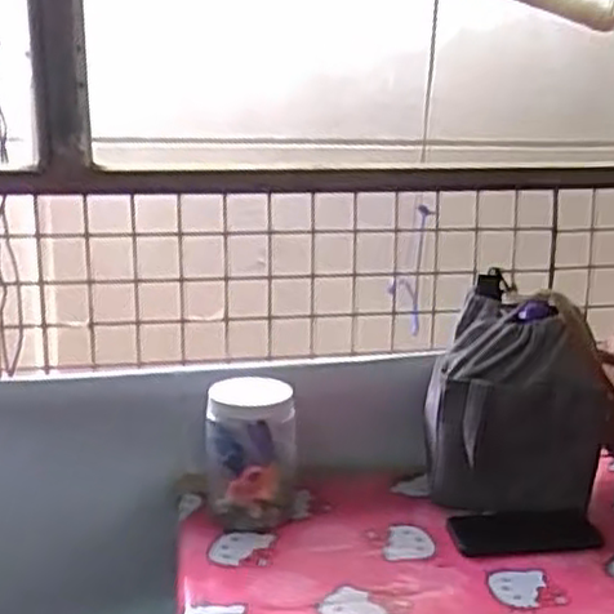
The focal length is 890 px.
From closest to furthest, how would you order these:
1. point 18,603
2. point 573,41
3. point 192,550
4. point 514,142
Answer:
point 192,550 → point 18,603 → point 573,41 → point 514,142

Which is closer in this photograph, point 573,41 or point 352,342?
point 352,342

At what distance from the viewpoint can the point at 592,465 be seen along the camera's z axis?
1071 millimetres

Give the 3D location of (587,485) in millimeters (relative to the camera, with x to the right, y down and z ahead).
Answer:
(342, 218, 1071)

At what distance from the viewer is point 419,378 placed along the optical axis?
1091 millimetres

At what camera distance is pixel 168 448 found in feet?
3.657

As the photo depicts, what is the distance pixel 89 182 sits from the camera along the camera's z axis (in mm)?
1037

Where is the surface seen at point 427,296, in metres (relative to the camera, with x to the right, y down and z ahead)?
(0.159, -0.014, 1.175)

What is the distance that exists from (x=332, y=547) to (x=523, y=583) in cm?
21.0

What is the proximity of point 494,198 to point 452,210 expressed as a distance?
5.8 cm

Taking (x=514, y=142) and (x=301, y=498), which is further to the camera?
(x=514, y=142)

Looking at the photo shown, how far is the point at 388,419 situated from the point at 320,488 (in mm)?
121

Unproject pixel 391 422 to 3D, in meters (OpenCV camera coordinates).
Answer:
(0.107, 0.146, 1.123)

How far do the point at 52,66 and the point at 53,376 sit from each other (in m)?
0.360

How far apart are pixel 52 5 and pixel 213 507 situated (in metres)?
0.582

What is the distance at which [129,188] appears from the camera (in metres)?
1.054

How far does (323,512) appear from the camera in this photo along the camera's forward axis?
42.24 inches

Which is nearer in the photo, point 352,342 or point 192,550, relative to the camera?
point 192,550

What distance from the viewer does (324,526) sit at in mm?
1026

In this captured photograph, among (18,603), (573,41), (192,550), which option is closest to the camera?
(192,550)

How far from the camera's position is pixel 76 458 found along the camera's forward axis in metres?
1.090

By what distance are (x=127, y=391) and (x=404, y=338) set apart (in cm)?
36.5

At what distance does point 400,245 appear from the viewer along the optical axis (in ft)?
3.743
